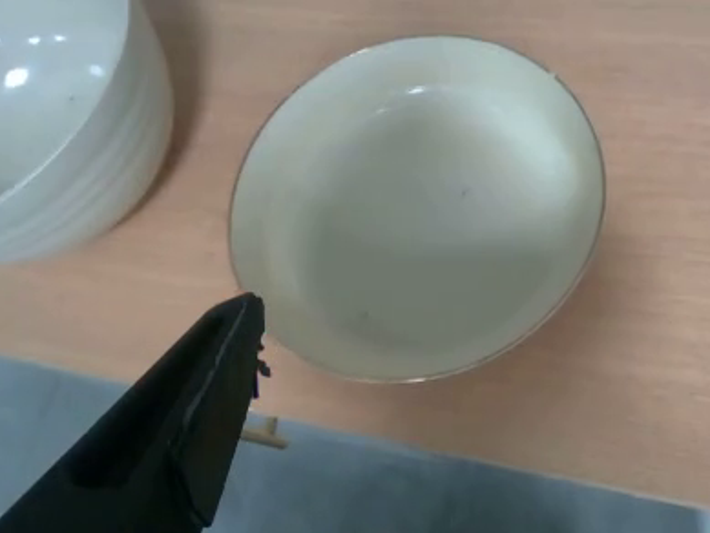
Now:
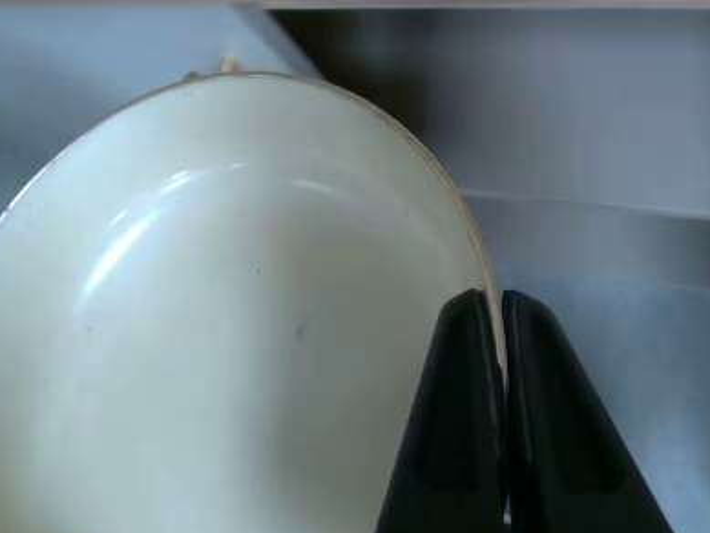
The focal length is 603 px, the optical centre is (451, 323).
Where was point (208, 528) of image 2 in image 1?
out of view
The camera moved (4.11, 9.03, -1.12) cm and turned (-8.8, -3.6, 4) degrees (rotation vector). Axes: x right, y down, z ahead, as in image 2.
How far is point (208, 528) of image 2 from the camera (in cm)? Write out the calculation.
Same point in image 1: out of view, so can't triangulate
Depth ≈ 15.7 cm
